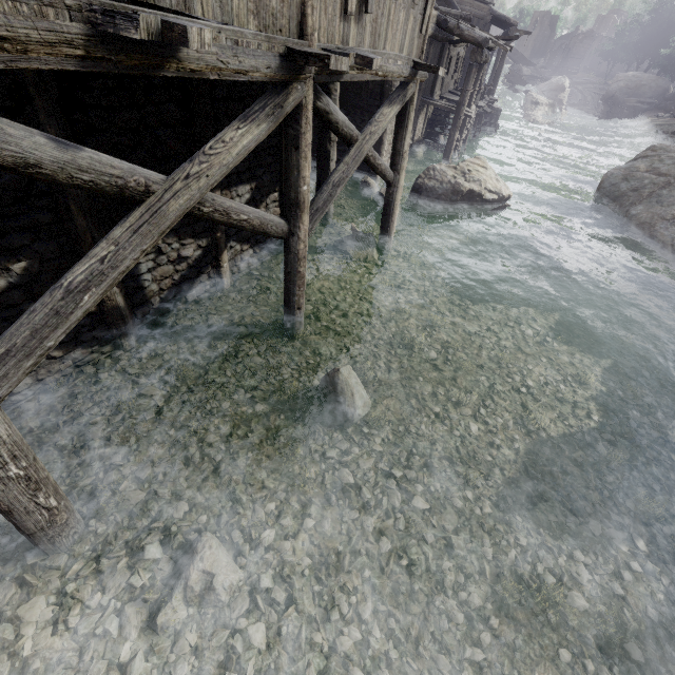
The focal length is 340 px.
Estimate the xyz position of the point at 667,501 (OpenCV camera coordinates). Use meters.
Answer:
(5.44, 2.71, 5.57)

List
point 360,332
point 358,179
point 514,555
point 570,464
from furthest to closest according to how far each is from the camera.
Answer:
1. point 358,179
2. point 360,332
3. point 570,464
4. point 514,555

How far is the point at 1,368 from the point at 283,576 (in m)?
3.62

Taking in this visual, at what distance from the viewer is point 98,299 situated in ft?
10.3

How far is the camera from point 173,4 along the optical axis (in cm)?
281

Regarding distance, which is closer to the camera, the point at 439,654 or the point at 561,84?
the point at 439,654

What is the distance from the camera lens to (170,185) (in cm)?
348

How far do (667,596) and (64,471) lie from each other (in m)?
8.22

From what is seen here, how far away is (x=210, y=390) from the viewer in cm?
585

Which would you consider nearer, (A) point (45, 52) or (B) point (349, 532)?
(A) point (45, 52)

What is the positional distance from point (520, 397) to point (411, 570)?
4.18 meters

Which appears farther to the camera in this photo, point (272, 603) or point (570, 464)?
point (570, 464)

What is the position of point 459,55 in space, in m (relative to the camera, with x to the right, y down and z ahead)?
(7.37, -17.07, 20.42)

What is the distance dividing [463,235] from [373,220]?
3.38 m

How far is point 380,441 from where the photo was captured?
5.69 metres

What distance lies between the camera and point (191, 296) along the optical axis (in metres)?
7.18

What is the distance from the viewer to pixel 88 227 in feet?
15.8

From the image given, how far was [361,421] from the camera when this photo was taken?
5.93 m

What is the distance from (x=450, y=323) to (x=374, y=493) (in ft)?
16.0

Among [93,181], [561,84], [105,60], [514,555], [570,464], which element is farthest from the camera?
[561,84]

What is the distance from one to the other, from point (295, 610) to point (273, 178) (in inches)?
322

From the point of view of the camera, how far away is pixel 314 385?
6.31 m

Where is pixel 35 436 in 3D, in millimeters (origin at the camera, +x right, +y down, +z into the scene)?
(-4277, 1396, 4777)
